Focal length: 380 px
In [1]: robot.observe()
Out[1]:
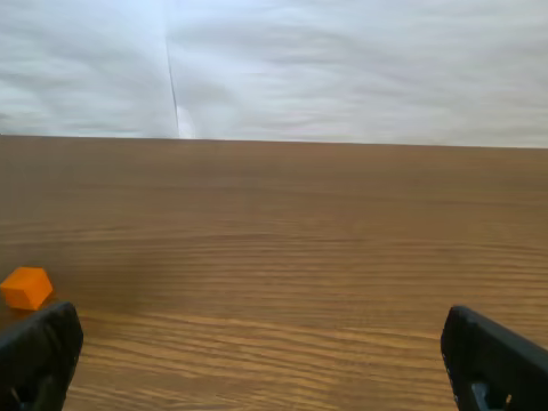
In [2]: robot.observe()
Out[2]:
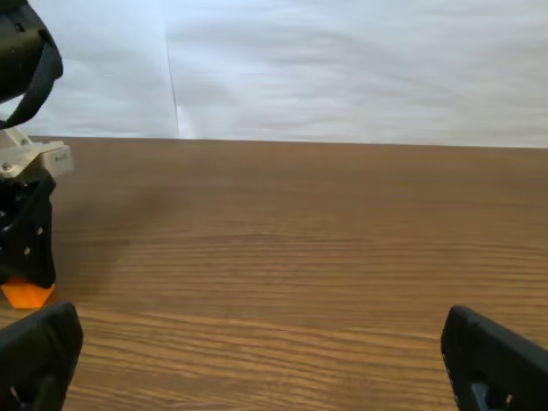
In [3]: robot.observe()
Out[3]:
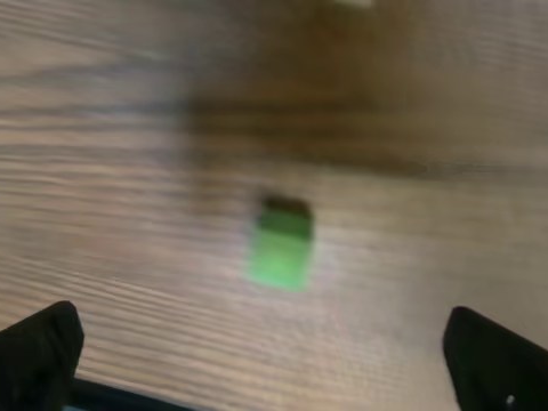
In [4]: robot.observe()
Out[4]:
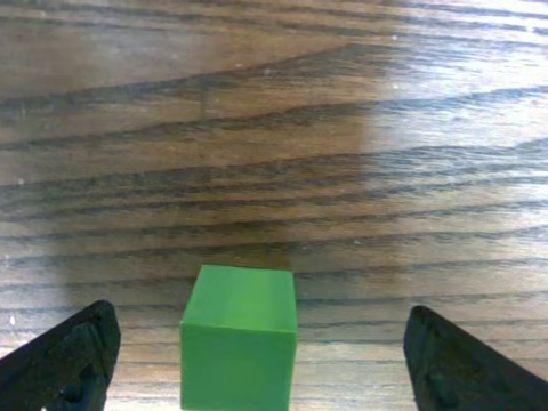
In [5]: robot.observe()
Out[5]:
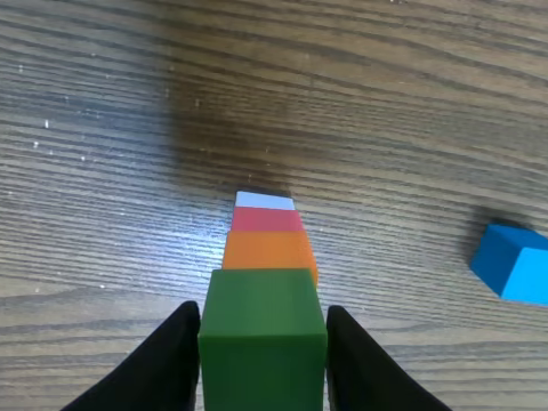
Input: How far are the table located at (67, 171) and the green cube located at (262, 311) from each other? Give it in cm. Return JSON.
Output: {"estimate_cm": 12.9}
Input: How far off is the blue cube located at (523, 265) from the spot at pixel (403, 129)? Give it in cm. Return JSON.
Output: {"estimate_cm": 7.7}
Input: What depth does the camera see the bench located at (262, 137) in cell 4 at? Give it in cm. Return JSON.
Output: {"estimate_cm": 9.4}
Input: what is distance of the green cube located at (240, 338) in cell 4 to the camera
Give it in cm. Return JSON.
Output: {"estimate_cm": 8.1}
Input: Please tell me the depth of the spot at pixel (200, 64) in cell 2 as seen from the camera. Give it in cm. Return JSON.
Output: {"estimate_cm": 58.5}
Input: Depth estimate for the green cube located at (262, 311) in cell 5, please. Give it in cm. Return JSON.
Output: {"estimate_cm": 8.2}
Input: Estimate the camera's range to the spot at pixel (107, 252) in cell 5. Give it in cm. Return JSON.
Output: {"estimate_cm": 17.9}
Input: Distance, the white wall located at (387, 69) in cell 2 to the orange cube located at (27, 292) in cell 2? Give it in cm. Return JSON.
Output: {"estimate_cm": 53.8}
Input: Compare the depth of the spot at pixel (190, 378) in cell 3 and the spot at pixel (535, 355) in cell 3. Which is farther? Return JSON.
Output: {"estimate": "spot at pixel (190, 378) in cell 3"}
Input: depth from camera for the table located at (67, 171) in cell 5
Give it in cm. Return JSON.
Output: {"estimate_cm": 16.5}
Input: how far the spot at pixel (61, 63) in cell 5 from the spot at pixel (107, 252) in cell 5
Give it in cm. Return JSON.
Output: {"estimate_cm": 8.7}
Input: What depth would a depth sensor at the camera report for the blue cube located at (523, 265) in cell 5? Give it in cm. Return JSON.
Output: {"estimate_cm": 16.3}
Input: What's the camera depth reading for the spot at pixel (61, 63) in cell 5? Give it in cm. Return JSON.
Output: {"estimate_cm": 15.0}
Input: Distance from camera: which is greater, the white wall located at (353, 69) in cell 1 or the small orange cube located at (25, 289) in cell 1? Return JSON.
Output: {"estimate": "white wall"}
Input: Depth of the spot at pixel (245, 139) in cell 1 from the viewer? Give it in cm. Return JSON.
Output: {"estimate_cm": 64.8}
